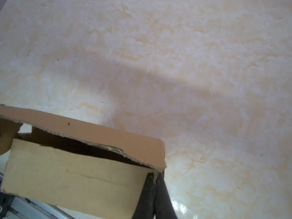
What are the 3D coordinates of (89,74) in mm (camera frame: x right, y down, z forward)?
(-142, -82, 322)

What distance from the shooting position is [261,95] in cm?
24.8

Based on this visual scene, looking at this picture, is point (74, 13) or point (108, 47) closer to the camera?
point (108, 47)

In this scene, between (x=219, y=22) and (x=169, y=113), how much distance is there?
246mm

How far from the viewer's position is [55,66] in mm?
342

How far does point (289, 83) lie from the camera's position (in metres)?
0.242

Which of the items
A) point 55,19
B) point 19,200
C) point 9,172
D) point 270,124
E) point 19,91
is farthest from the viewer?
point 55,19

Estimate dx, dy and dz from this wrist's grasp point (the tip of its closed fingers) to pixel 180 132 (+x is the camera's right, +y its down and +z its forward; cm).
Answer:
(7.1, -0.4, 16.9)

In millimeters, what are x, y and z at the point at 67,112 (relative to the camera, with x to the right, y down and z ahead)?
(-190, 6, 313)

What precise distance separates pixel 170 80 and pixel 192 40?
0.361 feet

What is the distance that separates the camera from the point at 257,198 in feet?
0.720

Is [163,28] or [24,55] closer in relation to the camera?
[163,28]

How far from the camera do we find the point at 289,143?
22.5 cm

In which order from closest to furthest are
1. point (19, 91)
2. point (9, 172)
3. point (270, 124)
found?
point (9, 172), point (270, 124), point (19, 91)

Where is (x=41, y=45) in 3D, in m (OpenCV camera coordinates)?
(-0.288, -0.166, 0.361)

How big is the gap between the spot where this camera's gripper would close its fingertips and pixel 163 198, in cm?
2.8

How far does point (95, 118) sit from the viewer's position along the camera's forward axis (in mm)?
299

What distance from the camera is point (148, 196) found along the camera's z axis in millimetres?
69

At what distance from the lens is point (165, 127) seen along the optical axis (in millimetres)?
269

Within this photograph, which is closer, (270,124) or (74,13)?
(270,124)

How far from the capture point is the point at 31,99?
0.335 m

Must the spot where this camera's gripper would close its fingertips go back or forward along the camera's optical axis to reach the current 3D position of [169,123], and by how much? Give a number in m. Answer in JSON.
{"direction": "forward", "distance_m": 0.175}

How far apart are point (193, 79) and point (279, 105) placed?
0.600 feet

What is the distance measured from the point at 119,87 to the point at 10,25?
0.393 m

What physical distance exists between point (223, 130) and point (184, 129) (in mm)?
80

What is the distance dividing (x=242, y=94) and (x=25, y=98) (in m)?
0.526

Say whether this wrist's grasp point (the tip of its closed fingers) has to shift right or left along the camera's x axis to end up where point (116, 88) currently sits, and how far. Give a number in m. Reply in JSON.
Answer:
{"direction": "left", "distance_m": 0.075}
